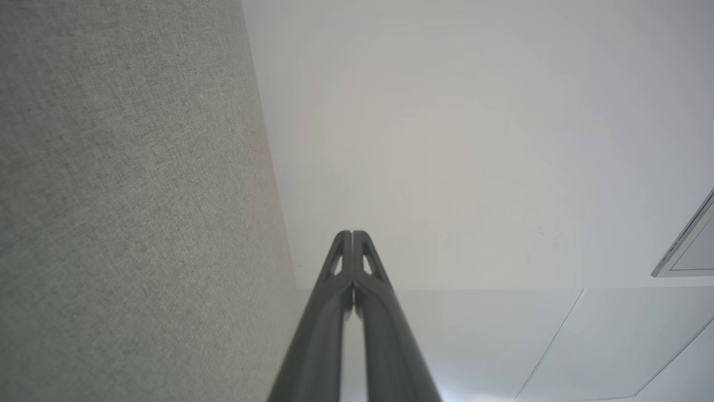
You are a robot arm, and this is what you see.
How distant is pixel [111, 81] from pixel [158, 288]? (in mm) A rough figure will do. 127 mm or so.
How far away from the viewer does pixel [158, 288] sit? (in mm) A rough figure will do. Its depth is about 174 mm.
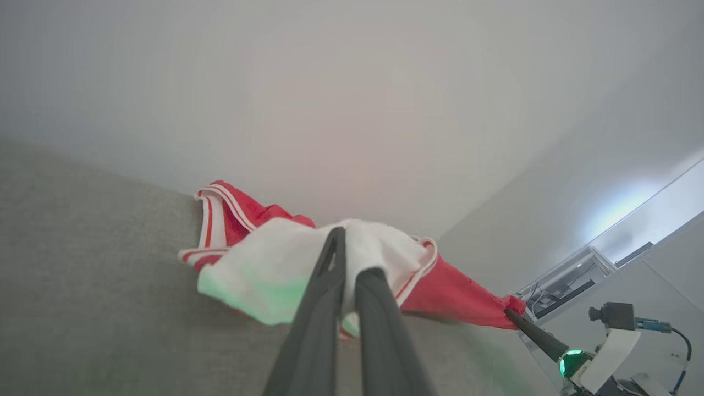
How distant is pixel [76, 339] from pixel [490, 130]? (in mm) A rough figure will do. 583 mm or so.
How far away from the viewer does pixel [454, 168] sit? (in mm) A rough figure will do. Its depth is about 535 mm.
